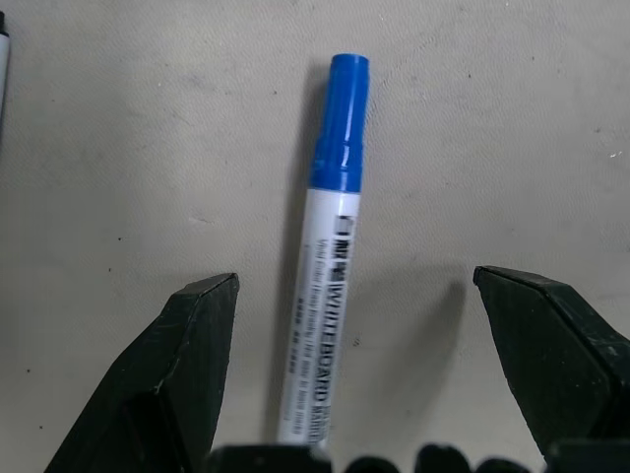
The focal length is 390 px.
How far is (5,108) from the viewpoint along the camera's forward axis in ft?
0.312

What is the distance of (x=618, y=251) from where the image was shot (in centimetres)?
11.6

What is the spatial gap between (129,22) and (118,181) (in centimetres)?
3.9

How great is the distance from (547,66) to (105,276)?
0.435 feet

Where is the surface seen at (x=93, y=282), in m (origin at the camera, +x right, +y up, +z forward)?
(-0.061, -0.012, 0.106)

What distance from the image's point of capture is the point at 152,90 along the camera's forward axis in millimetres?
96

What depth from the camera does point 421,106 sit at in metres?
0.102

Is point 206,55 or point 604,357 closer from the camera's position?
point 604,357

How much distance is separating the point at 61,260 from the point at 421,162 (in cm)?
10.1

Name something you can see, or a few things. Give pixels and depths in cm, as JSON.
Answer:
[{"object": "blue-capped marker", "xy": [326, 296], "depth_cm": 10.4}]

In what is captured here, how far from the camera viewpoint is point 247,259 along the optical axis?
107mm

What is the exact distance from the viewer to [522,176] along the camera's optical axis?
10.8cm

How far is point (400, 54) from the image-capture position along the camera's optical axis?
9.8 cm

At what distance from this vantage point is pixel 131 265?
106 mm

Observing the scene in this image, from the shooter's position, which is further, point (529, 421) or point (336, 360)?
point (336, 360)

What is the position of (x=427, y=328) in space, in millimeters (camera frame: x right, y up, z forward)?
(33, -27, 115)

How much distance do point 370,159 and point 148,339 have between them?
69 mm
